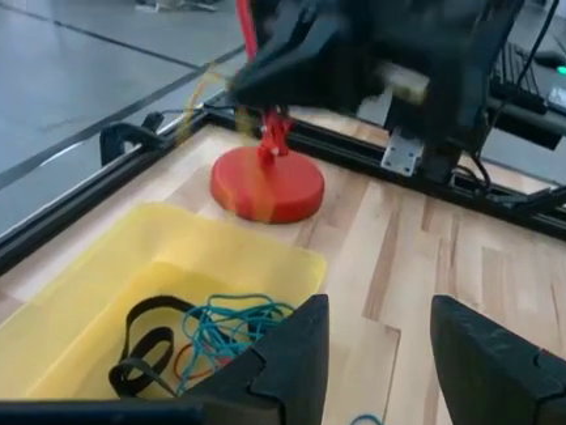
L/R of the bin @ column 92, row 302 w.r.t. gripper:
left
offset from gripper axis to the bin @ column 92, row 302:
left: 0.226 m / down: 0.118 m
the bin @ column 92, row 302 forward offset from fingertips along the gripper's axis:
0.223 m
